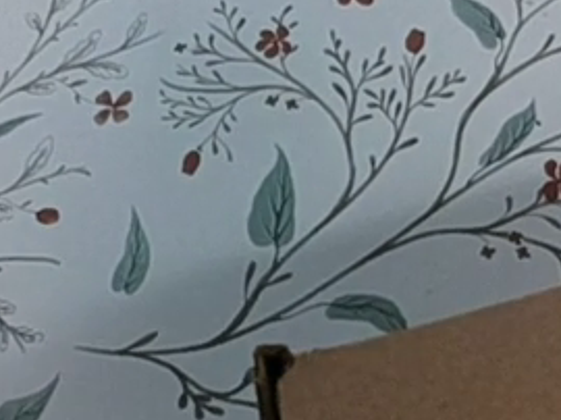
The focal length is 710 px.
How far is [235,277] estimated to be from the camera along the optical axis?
8.06 inches

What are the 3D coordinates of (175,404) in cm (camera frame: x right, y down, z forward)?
(-3.0, 5.5, 19.4)

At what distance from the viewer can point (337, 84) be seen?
22.4cm

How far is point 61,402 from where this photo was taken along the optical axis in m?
0.20

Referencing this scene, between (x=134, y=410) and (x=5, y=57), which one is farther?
(x=5, y=57)

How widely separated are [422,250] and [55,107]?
5.18 inches

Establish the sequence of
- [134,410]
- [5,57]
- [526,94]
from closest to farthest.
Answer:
[134,410] → [526,94] → [5,57]

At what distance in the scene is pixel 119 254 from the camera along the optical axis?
0.21m

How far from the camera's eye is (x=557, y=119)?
0.21 metres

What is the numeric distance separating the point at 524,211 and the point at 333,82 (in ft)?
0.24

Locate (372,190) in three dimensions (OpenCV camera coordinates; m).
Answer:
(0.027, -0.006, 0.209)

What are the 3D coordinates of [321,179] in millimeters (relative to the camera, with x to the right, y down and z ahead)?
(12, -9, 212)

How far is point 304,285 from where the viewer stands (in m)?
0.20

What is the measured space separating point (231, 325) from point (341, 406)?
0.11 metres

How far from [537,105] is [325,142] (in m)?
0.07

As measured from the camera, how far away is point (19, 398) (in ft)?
0.65

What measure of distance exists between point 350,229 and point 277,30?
0.07 meters

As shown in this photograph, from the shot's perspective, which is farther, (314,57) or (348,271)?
(314,57)

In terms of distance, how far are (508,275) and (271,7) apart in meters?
0.12

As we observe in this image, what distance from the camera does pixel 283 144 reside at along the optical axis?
21.8 centimetres

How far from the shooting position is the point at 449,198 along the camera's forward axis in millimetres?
206

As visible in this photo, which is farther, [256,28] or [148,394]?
[256,28]

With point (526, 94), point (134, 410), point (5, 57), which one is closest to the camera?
point (134, 410)
